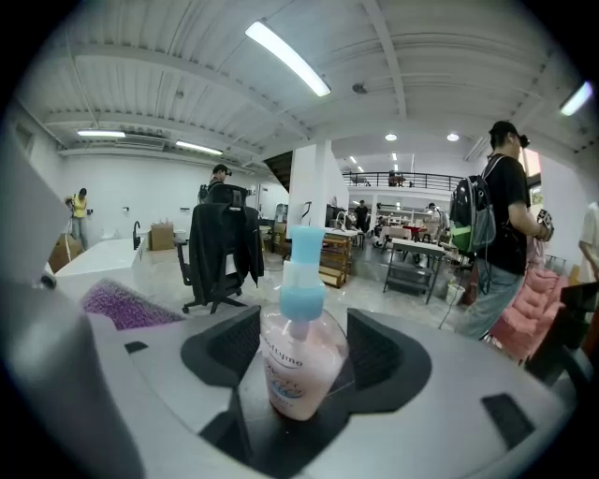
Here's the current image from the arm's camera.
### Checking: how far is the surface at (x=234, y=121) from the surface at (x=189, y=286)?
roughly 10.7 ft

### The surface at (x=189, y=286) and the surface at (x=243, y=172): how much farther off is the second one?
roughly 10.0 ft

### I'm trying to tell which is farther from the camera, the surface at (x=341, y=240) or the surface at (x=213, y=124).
the surface at (x=213, y=124)

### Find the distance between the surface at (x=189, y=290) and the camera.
roughly 4.8 ft

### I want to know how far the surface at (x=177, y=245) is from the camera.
roughly 3.0 ft

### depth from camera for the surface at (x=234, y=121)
roughly 7.6 ft

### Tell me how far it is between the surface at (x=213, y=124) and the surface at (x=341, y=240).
roughly 12.0 ft

